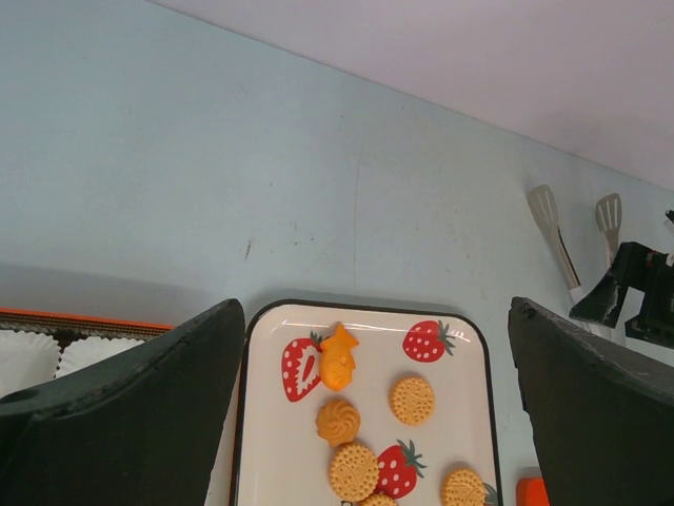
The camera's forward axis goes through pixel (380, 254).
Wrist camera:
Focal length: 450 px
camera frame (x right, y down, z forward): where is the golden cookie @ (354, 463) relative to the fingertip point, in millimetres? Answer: (-22, 172, 261)
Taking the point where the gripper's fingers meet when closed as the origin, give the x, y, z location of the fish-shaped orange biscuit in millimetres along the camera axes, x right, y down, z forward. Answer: (-40, 86, 278)
